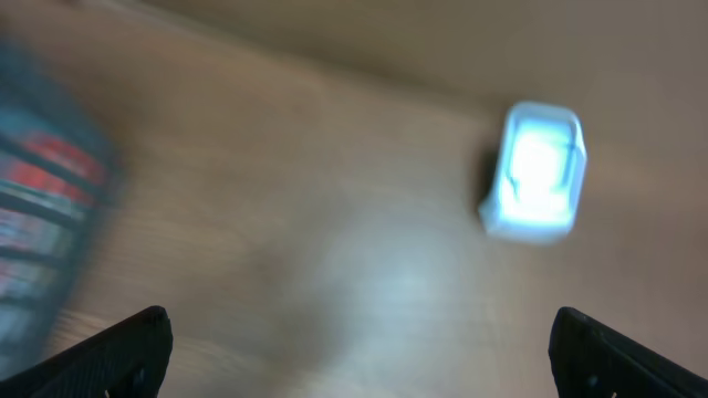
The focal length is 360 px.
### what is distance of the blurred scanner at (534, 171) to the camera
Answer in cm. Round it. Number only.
40

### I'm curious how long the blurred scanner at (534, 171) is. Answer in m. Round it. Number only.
0.17

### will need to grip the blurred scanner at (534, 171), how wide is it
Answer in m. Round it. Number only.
0.10

